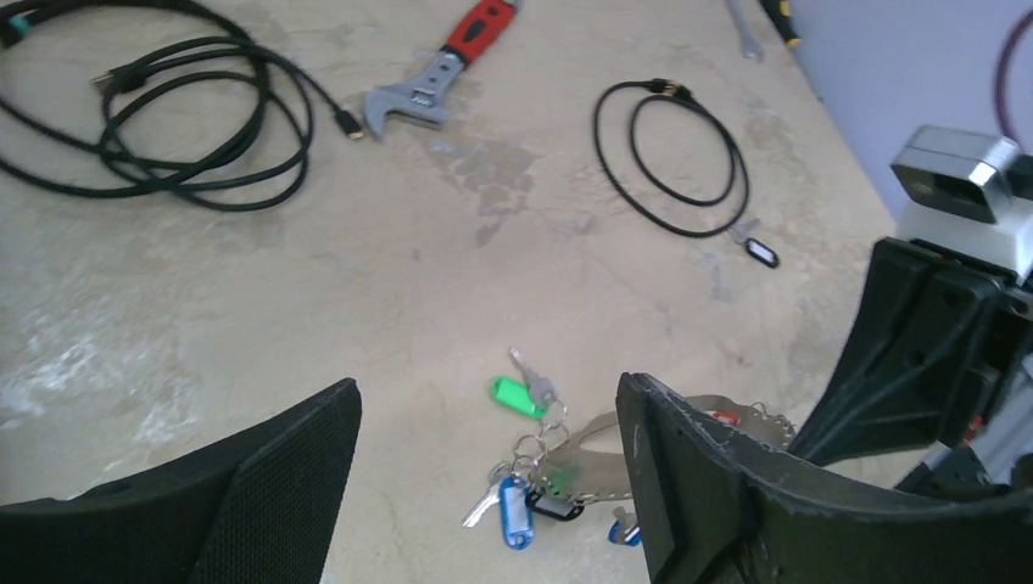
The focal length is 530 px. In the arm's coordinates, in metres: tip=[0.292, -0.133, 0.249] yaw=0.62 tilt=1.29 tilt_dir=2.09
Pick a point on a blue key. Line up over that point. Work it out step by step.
Blue key: pixel (518, 522)
Going straight down, the gripper lands at: (386, 468)
Gap right in the picture ≈ 0.094 m
Gap up in the picture ≈ -0.033 m
Picture right, in the arm's axes = (cos(yaw), sin(yaw)) = (cos(0.62), sin(0.62)) = (0.814, 0.581)
Picture up, in the arm's axes = (-sin(yaw), cos(yaw)) = (-0.581, 0.814)
Move = gap right · picture right + gap up · picture up = 0.094 · (0.814, 0.581) + (-0.033) · (-0.581, 0.814) = (0.096, 0.028) m
Target = tip + move = (0.292, -0.133) + (0.096, 0.028) = (0.388, -0.105) m
Length of the move = √(0.096² + 0.028²) = 0.100 m
Already lined up (within 0.02 m)? 0.100 ≥ 0.02, so no
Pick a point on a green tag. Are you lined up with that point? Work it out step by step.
Green tag: pixel (511, 392)
Going straight down, the gripper lands at: (386, 468)
Gap right in the picture ≈ 0.086 m
Gap up in the picture ≈ 0.058 m
Picture right, in the arm's axes = (cos(yaw), sin(yaw)) = (cos(0.62), sin(0.62)) = (0.814, 0.581)
Picture up, in the arm's axes = (-sin(yaw), cos(yaw)) = (-0.581, 0.814)
Move = gap right · picture right + gap up · picture up = 0.086 · (0.814, 0.581) + 0.058 · (-0.581, 0.814) = (0.036, 0.097) m
Target = tip + move = (0.292, -0.133) + (0.036, 0.097) = (0.328, -0.036) m
Length of the move = √(0.036² + 0.097²) = 0.103 m
Lined up (within 0.02 m)? 0.103 ≥ 0.02, so no
